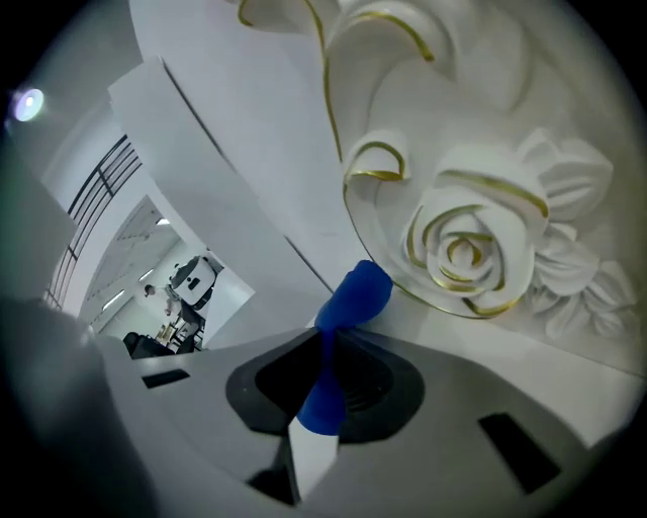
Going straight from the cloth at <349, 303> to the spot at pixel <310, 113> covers 172 mm.
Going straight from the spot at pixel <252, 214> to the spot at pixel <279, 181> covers 322 mm.
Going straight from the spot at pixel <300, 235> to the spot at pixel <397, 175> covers 399 mm.
